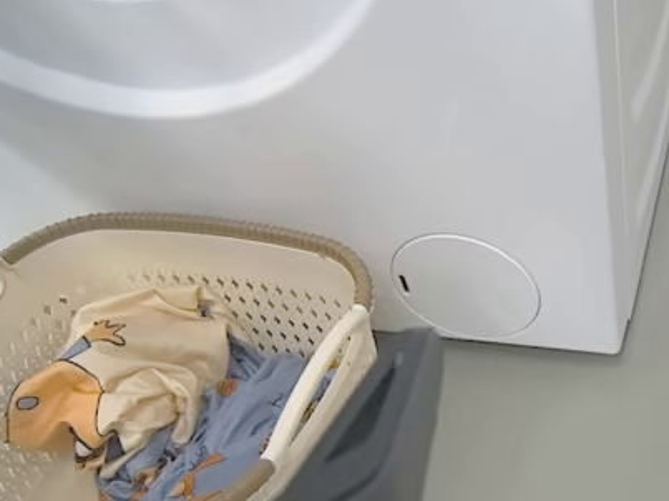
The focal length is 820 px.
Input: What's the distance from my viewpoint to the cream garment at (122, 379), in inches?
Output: About 22.8 inches.
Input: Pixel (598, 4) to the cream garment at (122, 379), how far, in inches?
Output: Around 14.9 inches.
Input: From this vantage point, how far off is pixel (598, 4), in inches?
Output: Around 15.1 inches.
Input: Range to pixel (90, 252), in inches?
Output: It's about 25.4 inches away.
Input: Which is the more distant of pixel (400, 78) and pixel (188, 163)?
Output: The more distant is pixel (188, 163).
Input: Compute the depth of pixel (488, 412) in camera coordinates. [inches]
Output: 22.8 inches or so.
